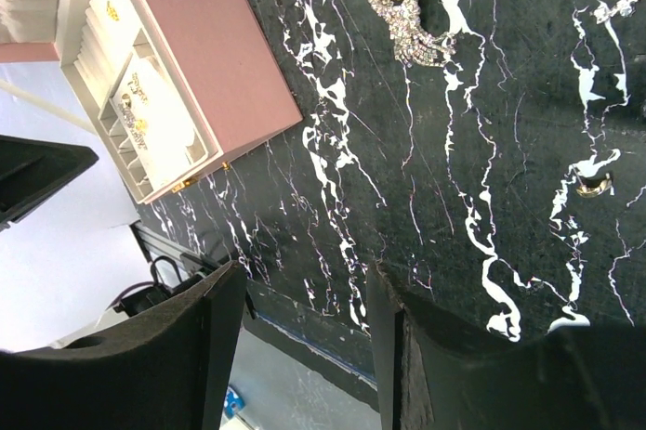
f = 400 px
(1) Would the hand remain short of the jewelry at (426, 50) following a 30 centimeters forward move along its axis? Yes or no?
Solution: no
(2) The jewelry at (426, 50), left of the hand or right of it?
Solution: right
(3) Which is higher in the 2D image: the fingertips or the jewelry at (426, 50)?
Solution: the jewelry at (426, 50)
